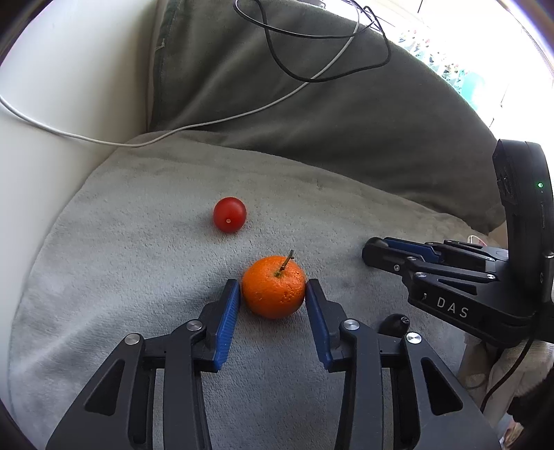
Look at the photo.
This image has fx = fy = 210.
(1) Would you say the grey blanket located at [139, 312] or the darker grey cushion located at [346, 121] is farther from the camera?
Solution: darker grey cushion
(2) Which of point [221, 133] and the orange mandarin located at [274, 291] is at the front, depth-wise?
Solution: orange mandarin located at [274, 291]
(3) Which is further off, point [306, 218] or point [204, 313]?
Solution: point [306, 218]
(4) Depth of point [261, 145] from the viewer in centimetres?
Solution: 24.7
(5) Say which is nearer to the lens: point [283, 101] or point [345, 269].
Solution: point [345, 269]
